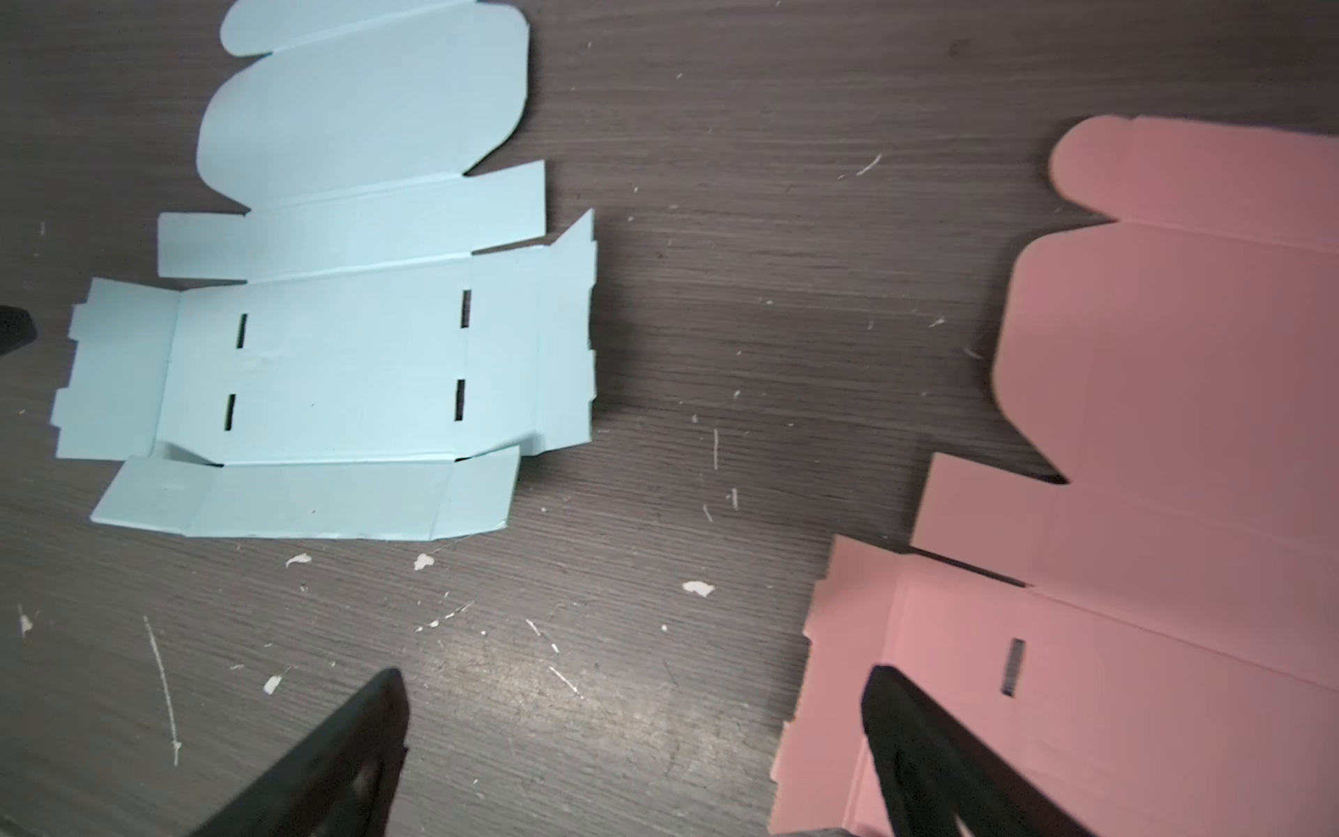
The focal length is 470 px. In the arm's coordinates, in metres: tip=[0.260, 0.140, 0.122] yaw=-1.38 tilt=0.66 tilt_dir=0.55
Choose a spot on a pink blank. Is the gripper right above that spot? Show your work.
Pink blank: pixel (1160, 434)
Going straight down, the gripper lands at: (705, 586)
Gap right in the picture ~ 0.164 m
Gap up in the picture ~ 0.055 m
Picture right, in the arm's axes = (cos(yaw), sin(yaw)) = (cos(-1.38), sin(-1.38)) = (0.190, -0.982)
Picture up, in the arm's axes = (-sin(yaw), cos(yaw)) = (0.982, 0.190)
Move = gap right * picture right + gap up * picture up = 0.164 * (0.190, -0.982) + 0.055 * (0.982, 0.190) = (0.085, -0.151) m
Goal = tip + move = (0.260, 0.140) + (0.085, -0.151) = (0.345, -0.011) m
Distance to move = sqrt(0.085**2 + (-0.151)**2) = 0.173 m
Lined up (within 0.02 m)? 0.173 >= 0.02, so no
